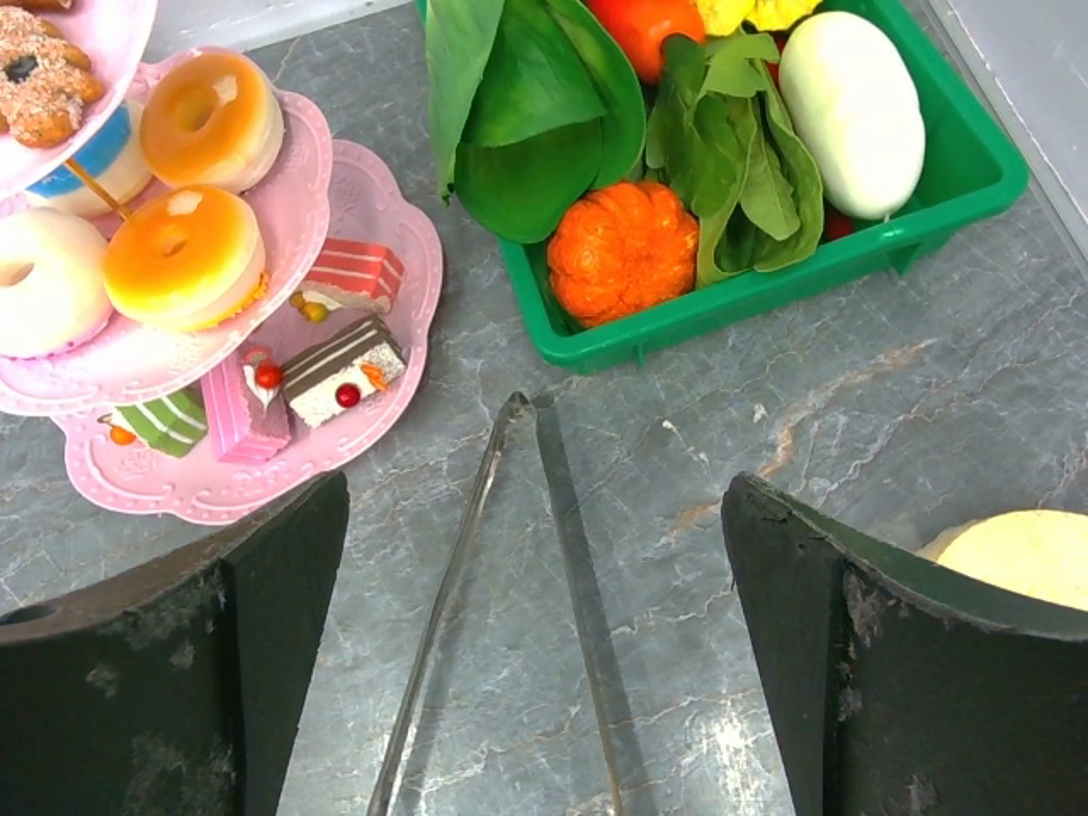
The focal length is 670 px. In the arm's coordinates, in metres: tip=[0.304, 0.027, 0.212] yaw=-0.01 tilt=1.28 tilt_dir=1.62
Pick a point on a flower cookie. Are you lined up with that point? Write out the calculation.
Flower cookie: at (46, 84)
Spot straight below the gripper: (602, 596)
Offset right in the image: about -0.154 m
Offset up in the image: about 0.135 m
Image right, in the arm's axes = (cos(yaw), sin(yaw)) = (cos(-0.01), sin(-0.01)) = (1.000, -0.010)
Image up, in the arm's axes = (-sin(yaw), cos(yaw)) = (0.010, 1.000)
Move = offset right * image right + offset up * image up = -0.154 * (1.000, -0.010) + 0.135 * (0.010, 1.000) = (-0.153, 0.137) m
Target = tip + move = (0.304, 0.027) + (-0.153, 0.137) = (0.151, 0.164) m
Distance to move = sqrt((-0.153)^2 + 0.137^2) = 0.205 m
Lined up (within 0.02 m)? 0.205 >= 0.02, so no
